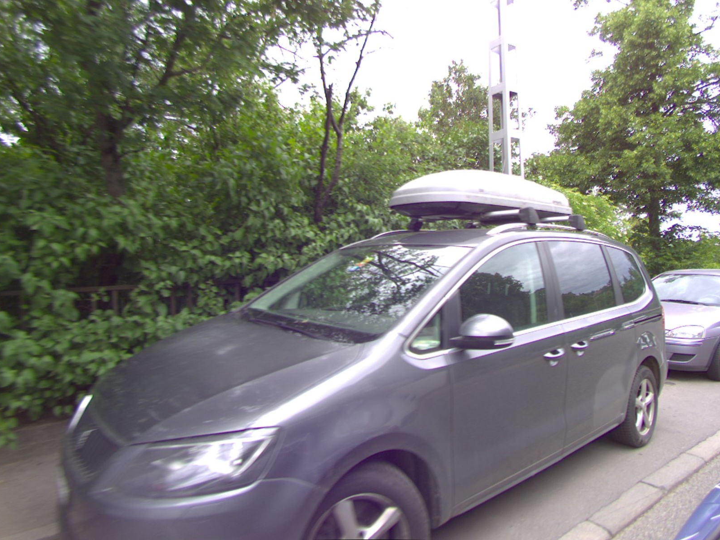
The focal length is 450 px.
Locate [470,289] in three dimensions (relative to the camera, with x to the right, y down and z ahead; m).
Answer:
(0.70, 0.11, 2.81)

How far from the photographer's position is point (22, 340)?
9.58 feet

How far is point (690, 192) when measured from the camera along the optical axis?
1575 cm

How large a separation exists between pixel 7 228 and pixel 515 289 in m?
3.67

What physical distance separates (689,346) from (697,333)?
233mm

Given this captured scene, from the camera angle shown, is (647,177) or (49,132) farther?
(647,177)

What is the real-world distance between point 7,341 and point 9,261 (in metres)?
0.51

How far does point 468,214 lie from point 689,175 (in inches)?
544

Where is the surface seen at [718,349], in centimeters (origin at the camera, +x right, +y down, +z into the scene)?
(449, 96, 549)

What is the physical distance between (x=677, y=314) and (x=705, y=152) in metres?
10.8

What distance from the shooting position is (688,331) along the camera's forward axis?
567 cm

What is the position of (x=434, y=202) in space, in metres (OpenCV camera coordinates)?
(0.53, -0.46, 3.12)

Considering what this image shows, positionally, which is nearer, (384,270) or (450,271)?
(450,271)

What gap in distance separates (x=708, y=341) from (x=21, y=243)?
23.5ft

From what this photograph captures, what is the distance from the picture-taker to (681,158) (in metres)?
13.7

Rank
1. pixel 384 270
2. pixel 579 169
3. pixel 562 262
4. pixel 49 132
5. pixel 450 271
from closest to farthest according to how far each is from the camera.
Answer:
1. pixel 450 271
2. pixel 562 262
3. pixel 384 270
4. pixel 49 132
5. pixel 579 169

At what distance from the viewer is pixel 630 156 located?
42.7 feet

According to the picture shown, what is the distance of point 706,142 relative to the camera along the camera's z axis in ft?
42.2

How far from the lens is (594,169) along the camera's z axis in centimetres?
1410

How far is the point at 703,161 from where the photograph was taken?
1303cm

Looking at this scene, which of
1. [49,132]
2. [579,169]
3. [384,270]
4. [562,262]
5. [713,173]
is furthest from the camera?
[579,169]

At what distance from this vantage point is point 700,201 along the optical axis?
16523mm
